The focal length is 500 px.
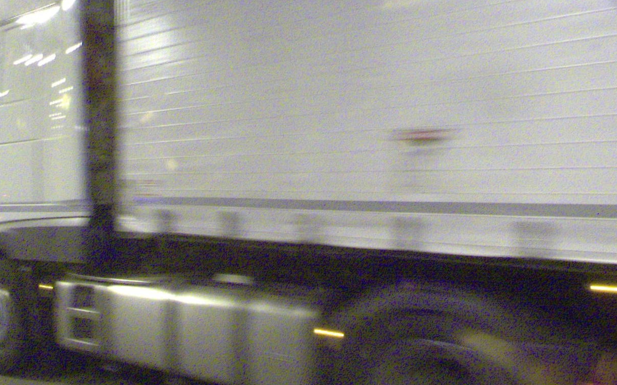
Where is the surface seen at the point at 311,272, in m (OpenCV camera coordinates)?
(0.01, 0.69, 4.51)

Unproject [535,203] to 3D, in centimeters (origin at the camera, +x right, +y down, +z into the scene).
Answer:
(92, 4, 209)

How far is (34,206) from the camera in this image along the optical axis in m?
3.84

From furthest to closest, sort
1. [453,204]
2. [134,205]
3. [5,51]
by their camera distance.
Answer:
[5,51] > [134,205] > [453,204]

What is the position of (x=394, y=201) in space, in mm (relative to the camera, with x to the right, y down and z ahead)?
(399, 43, 2360)

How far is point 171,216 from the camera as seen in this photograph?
363 cm

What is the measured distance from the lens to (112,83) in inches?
137

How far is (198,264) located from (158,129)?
1.07m

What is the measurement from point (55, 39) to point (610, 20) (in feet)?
12.1

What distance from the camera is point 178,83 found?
4.02 metres

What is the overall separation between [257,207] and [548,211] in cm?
145

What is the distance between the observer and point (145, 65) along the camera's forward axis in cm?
326

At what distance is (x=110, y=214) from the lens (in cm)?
340

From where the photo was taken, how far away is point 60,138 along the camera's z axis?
12.3 feet

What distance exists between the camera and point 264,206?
108 inches

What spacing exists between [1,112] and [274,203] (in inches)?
118

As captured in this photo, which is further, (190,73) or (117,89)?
(190,73)

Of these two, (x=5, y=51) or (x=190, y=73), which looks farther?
(x=5, y=51)

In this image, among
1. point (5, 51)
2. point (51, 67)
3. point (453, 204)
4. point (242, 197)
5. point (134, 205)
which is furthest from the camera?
point (5, 51)

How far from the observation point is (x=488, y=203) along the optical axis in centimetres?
216

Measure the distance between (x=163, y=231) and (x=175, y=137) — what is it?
0.89 meters

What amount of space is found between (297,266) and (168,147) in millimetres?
1421

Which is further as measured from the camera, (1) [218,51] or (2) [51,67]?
(2) [51,67]
